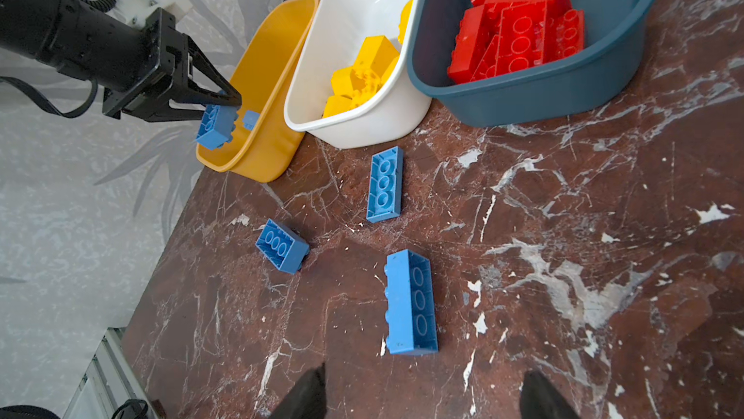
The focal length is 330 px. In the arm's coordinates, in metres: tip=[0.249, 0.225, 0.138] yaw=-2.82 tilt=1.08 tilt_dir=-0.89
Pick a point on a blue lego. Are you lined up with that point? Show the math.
Blue lego: pixel (409, 291)
Spot straight below the gripper: (540, 387)
Gap right in the image ≈ -0.069 m
Gap up in the image ≈ 0.055 m
Image right, in the arm's axes = (cos(yaw), sin(yaw)) = (cos(-2.82), sin(-2.82)) = (-0.949, -0.316)
Image up, in the arm's axes = (-sin(yaw), cos(yaw)) = (0.316, -0.949)
Move = gap right × image right + gap up × image up = -0.069 × (-0.949, -0.316) + 0.055 × (0.316, -0.949) = (0.083, -0.030) m
New position = tip + move = (0.249, 0.225) + (0.083, -0.030) = (0.332, 0.195) m
Length of the move = √(0.083² + (-0.030)²) = 0.088 m
Lined up (within 0.02 m)? 0.088 ≥ 0.02, so no
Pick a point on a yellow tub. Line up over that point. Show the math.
Yellow tub: pixel (257, 156)
Spot straight below the gripper: (540, 387)
Gap right in the image ≈ -0.274 m
Gap up in the image ≈ 0.230 m
Image right, in the arm's axes = (cos(yaw), sin(yaw)) = (cos(-2.82), sin(-2.82)) = (-0.949, -0.316)
Image up, in the arm's axes = (-sin(yaw), cos(yaw)) = (0.316, -0.949)
Move = gap right × image right + gap up × image up = -0.274 × (-0.949, -0.316) + 0.230 × (0.316, -0.949) = (0.333, -0.132) m
New position = tip + move = (0.249, 0.225) + (0.333, -0.132) = (0.582, 0.093) m
Length of the move = √(0.333² + (-0.132)²) = 0.358 m
Lined up to begin with (within 0.02 m)? 0.358 ≥ 0.02, so no
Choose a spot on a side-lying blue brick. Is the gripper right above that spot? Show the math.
Side-lying blue brick: pixel (283, 247)
Spot straight below the gripper: (540, 387)
Gap right in the image ≈ -0.234 m
Gap up in the image ≈ 0.123 m
Image right, in the arm's axes = (cos(yaw), sin(yaw)) = (cos(-2.82), sin(-2.82)) = (-0.949, -0.316)
Image up, in the arm's axes = (-sin(yaw), cos(yaw)) = (0.316, -0.949)
Move = gap right × image right + gap up × image up = -0.234 × (-0.949, -0.316) + 0.123 × (0.316, -0.949) = (0.261, -0.043) m
New position = tip + move = (0.249, 0.225) + (0.261, -0.043) = (0.510, 0.182) m
Length of the move = √(0.261² + (-0.043)²) = 0.265 m
Lined up (within 0.02 m)? 0.265 ≥ 0.02, so no
